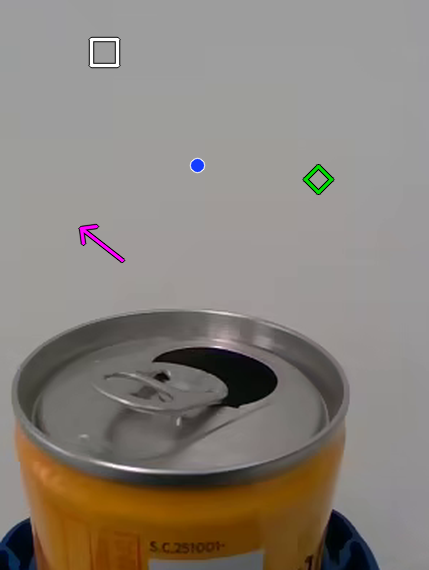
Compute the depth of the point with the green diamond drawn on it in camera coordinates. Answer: 0.243 m
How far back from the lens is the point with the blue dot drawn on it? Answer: 0.248 m
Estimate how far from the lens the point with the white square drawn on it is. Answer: 0.246 m
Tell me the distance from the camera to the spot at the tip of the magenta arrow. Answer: 0.255 m
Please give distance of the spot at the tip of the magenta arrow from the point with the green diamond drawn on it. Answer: 0.105 m
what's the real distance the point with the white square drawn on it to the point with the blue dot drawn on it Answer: 0.062 m
